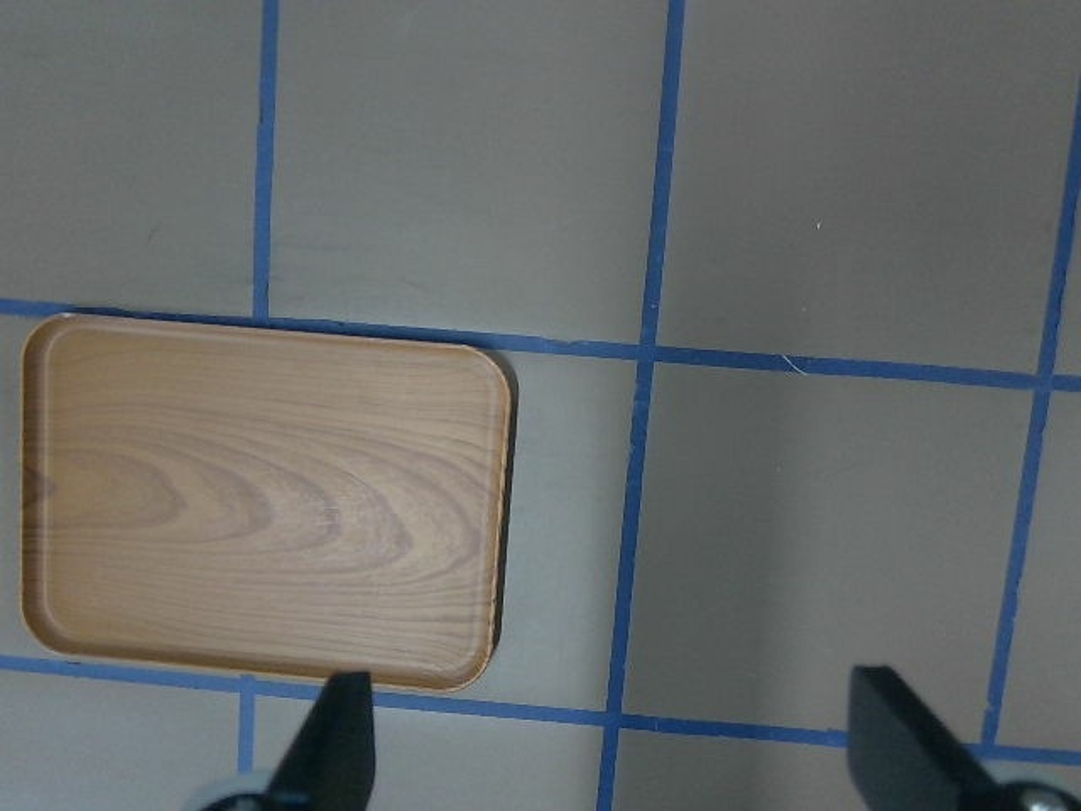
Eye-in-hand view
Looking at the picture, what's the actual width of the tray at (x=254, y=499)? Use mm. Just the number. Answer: 310
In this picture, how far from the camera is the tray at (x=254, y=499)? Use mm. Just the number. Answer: 504
